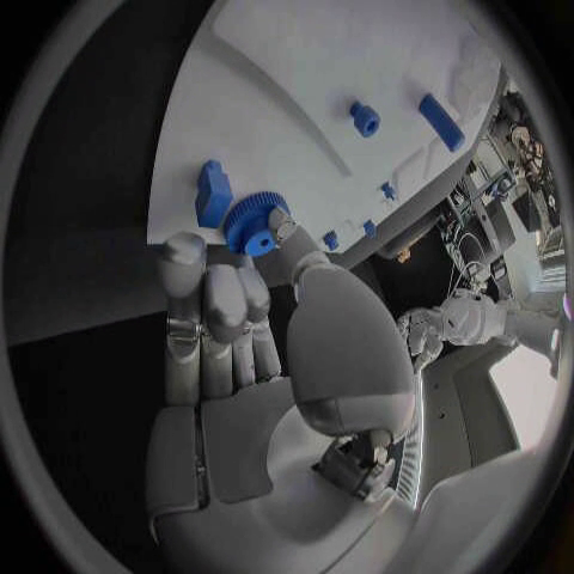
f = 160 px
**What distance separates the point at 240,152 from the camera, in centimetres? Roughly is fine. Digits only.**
8

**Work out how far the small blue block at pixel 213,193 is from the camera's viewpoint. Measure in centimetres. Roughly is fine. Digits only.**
6

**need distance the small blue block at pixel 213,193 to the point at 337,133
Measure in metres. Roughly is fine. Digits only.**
0.08

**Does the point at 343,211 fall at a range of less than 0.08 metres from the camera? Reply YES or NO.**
NO

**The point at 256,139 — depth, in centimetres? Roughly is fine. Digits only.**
8

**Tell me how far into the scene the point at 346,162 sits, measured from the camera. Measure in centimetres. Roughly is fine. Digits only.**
10

